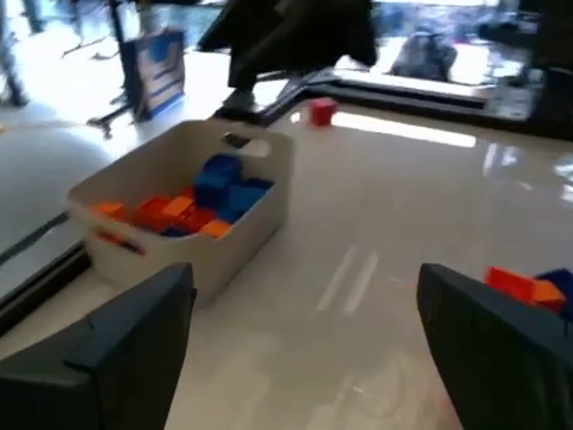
Prompt: Please compare point [442, 349] and point [251, 393] and say which is nearer to the camera.
[a] point [442, 349]
[b] point [251, 393]
Response: [a] point [442, 349]

Prompt: Please compare point [226, 323] and point [408, 145] and say which is nearer to the camera.
[a] point [408, 145]
[b] point [226, 323]
Response: [b] point [226, 323]

Prompt: Please compare point [32, 365] and point [324, 338] and say which is nearer to the camera.
[a] point [32, 365]
[b] point [324, 338]
Response: [a] point [32, 365]

Prompt: What's the distance from my viewpoint to point [181, 114]?
[a] 2.982 metres
[b] 5.353 metres
Response: [a] 2.982 metres

Prompt: Determine the distance from point [226, 323] to point [32, 365].
[a] 0.116 metres
[b] 0.506 metres
[c] 0.309 metres
[d] 0.189 metres
Response: [c] 0.309 metres

Prompt: Quick check: how far is point [408, 145] from point [324, 338]?
[a] 0.767 metres
[b] 0.162 metres
[c] 0.353 metres
Response: [c] 0.353 metres

